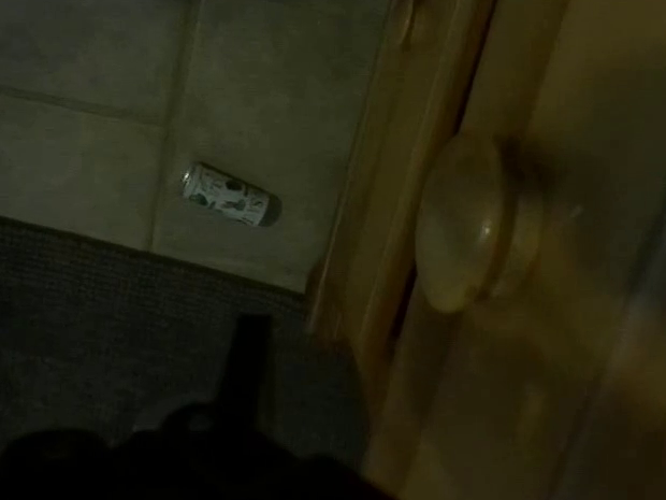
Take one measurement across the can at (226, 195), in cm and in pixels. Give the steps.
True size ≈ 12.0 cm
Edge pixels: (183, 176), (276, 217)
Apparent size = √((276 - 183)² + (217 - 176)²) = 102 px
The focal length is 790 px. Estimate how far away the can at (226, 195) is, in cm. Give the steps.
Depth = focal length · true size / apparent size = 790 · 12.0 / 102 = 92.9 cm
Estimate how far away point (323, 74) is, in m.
0.881
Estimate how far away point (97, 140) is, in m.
0.870
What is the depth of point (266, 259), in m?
0.961
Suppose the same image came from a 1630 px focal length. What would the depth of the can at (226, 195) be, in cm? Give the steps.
Depth = focal length · true size / apparent size = 1630 · 12.0 / 102 = 191.8 cm
